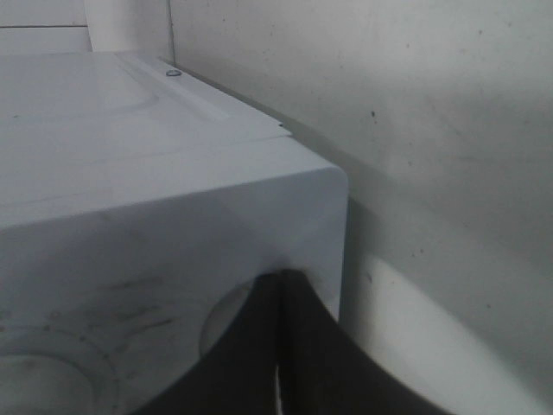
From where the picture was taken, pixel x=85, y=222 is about 9.1 centimeters away.
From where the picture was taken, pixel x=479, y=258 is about 10.8 centimeters away.
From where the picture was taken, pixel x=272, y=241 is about 11.5 centimeters away.
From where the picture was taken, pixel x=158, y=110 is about 16.9 centimeters away.
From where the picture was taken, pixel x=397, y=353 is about 14.4 centimeters away.
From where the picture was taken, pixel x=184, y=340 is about 11.3 centimeters away.
